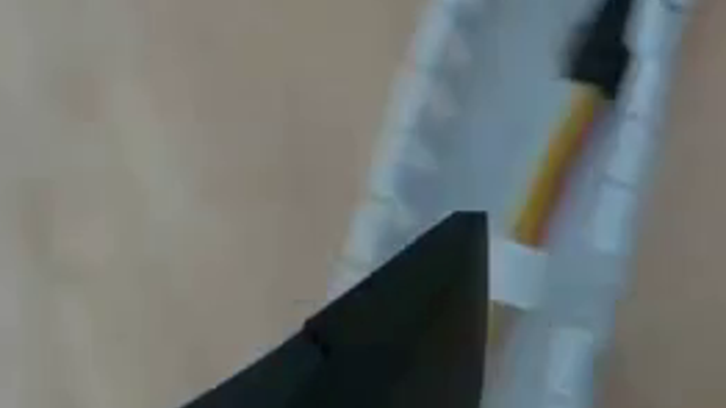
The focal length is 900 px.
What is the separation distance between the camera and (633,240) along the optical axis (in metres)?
0.211

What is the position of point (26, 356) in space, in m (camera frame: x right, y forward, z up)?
(-0.080, 0.248, -0.036)

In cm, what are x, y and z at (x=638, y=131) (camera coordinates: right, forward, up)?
(6.5, 20.6, 1.7)

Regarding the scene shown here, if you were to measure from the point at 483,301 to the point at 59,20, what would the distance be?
7.95 inches

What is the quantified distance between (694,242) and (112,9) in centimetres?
16.8

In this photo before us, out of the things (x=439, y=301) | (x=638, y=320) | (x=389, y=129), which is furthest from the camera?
(x=389, y=129)

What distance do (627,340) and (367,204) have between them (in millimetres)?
70

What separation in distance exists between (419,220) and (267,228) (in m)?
0.041

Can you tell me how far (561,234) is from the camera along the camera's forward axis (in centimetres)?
21.1

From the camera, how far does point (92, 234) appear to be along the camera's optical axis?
24.9 cm

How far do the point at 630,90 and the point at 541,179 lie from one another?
0.030 m

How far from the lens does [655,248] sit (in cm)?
21.1

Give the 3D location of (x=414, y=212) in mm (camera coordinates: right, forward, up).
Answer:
(13, 220, -2)

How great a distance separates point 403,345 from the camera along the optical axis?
0.073m

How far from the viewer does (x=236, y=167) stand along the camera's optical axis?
24.3cm

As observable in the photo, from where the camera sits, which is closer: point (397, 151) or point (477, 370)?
point (477, 370)

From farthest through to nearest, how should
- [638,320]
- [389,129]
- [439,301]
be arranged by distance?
[389,129], [638,320], [439,301]

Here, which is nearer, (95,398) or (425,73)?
(425,73)

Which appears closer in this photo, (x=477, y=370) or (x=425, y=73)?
(x=477, y=370)

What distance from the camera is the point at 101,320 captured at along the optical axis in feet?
0.802

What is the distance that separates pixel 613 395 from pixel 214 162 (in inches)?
4.58

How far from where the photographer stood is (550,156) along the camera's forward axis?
21.3cm

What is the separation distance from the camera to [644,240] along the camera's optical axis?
21.2cm
